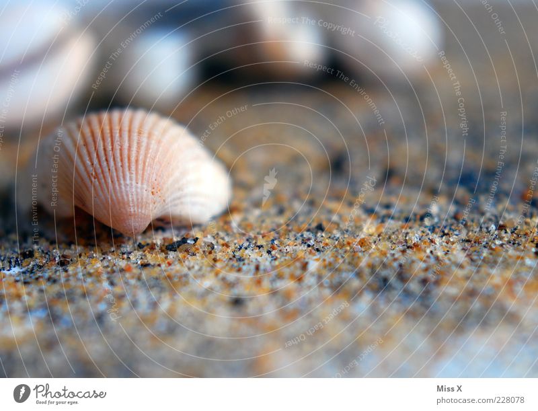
Query: please estimate depth for the seashell located at x=129, y=171
In m, please.
Result: 0.09 metres.
Query: Is the point at x=319, y=276 at less than 0.04 metres from the camera? Yes or no?
Result: No.
Query: What's the distance between the seashell located at x=129, y=171 and the point at x=405, y=221 (m)?
Result: 0.04 metres.
Query: camera to the point at x=405, y=221 longer than camera to the point at x=90, y=56? Yes or no?
Result: No.
